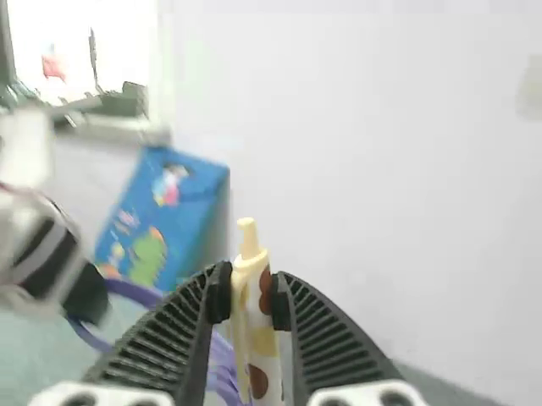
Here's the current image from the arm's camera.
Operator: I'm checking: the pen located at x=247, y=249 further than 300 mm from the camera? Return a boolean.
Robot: false
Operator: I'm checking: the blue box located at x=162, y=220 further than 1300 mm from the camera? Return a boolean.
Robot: false
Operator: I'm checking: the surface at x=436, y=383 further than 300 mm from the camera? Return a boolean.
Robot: true
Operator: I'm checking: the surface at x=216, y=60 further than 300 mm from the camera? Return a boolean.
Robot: true
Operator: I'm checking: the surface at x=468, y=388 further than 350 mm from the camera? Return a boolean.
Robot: true
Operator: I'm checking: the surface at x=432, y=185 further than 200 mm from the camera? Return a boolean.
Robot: true
